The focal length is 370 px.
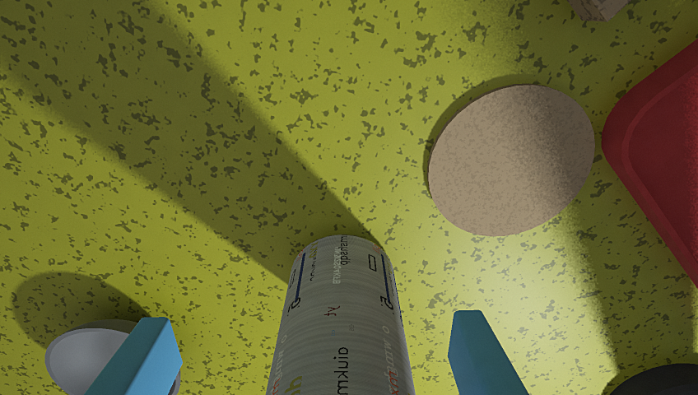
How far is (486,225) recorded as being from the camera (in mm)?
218

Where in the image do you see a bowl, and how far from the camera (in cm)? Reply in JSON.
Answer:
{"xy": [88, 354], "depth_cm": 26.3}

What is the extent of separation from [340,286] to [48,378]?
0.273m

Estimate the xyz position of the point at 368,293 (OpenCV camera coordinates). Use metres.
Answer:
(0.009, 0.047, 0.179)

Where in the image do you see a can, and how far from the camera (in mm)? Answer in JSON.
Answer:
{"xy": [341, 324], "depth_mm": 158}

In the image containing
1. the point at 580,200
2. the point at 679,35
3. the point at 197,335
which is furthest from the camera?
the point at 197,335

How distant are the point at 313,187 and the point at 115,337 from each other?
0.613 feet

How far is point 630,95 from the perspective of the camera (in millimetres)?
183

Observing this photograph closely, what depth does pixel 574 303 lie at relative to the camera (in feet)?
0.830

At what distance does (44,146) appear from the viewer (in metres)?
0.197

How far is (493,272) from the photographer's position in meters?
0.240

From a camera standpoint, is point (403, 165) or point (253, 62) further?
point (403, 165)

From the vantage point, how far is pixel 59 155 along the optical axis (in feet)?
0.656

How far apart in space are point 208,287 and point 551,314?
0.239 metres

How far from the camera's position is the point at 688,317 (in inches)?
10.24

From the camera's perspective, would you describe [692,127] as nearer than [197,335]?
Yes

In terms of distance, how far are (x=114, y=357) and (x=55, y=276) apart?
0.663ft

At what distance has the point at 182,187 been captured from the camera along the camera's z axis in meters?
0.209

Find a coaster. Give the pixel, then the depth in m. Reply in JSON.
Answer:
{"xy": [510, 160], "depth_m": 0.199}

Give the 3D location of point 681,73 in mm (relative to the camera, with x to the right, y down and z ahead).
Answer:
(153, -57, 168)
